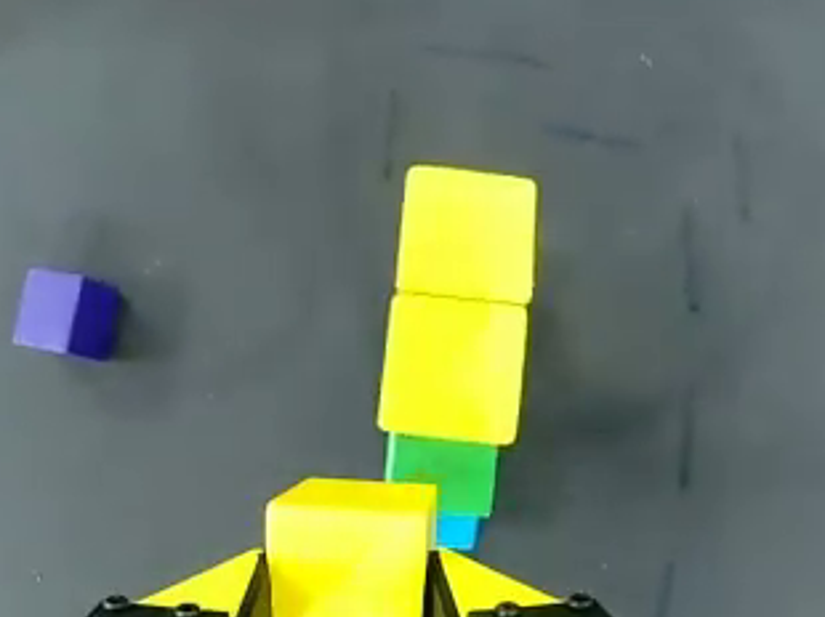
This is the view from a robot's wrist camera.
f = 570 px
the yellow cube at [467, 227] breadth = 0.029 meters
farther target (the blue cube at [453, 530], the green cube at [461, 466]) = the blue cube
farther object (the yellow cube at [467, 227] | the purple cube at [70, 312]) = the purple cube
